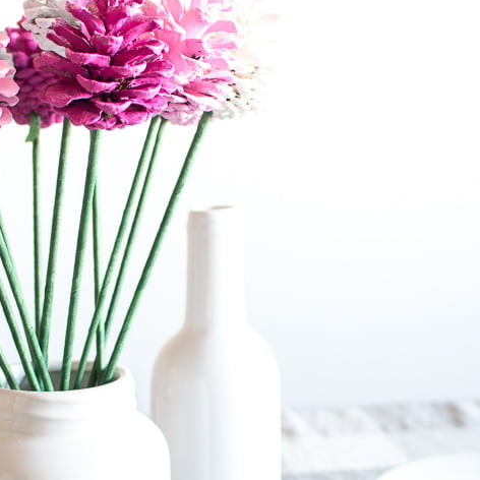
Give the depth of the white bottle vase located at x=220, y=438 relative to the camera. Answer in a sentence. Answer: Its depth is about 35.2 inches.
